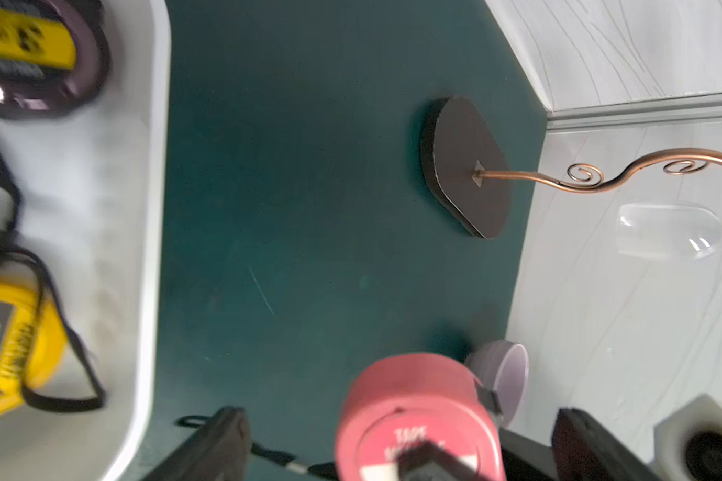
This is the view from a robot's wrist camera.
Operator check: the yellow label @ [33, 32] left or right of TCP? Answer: Left
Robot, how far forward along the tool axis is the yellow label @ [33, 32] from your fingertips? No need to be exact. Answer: 9 cm
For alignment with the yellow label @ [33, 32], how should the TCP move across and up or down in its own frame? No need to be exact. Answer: Left 15 cm, up 9 cm
